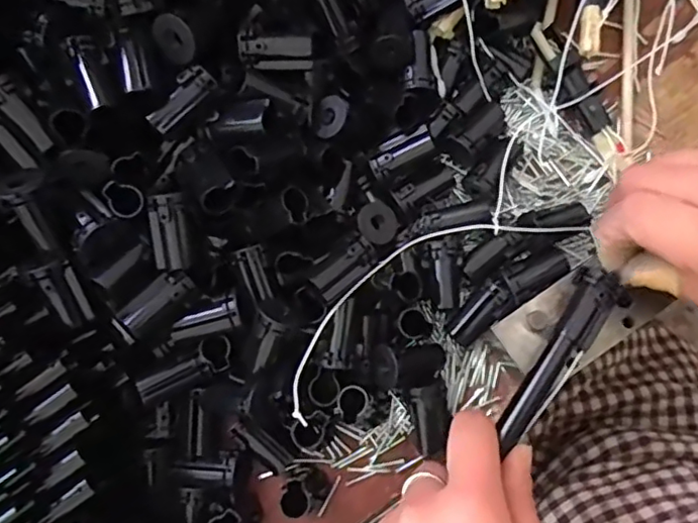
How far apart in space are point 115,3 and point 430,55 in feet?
0.52

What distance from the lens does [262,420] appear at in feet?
0.94

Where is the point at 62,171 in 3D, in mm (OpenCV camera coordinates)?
(-130, -41, 279)

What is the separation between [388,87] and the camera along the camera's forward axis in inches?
12.27

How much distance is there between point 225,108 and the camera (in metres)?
0.28

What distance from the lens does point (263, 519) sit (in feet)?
1.03

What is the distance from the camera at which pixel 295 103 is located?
0.29m

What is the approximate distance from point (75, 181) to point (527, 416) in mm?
231

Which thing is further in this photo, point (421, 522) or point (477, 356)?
point (477, 356)

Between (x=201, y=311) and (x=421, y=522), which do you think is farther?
(x=201, y=311)

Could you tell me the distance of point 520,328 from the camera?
0.28 meters

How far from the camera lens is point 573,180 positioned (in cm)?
32.8

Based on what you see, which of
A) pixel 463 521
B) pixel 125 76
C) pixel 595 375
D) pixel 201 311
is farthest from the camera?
pixel 595 375

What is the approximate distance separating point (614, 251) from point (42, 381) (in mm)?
266

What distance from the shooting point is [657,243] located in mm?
224

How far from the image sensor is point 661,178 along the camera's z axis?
0.763 feet

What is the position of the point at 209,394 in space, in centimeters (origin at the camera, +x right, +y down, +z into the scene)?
(-6.9, 6.6, 30.8)

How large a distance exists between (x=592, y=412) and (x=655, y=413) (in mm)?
46

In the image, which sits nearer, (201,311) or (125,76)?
(125,76)

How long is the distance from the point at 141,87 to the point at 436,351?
18.9cm

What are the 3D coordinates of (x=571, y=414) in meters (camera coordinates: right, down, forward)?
(0.154, 0.105, 0.405)

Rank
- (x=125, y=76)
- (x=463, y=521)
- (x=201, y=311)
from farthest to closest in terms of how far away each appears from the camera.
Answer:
(x=201, y=311) > (x=125, y=76) > (x=463, y=521)

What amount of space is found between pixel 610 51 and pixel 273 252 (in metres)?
0.23
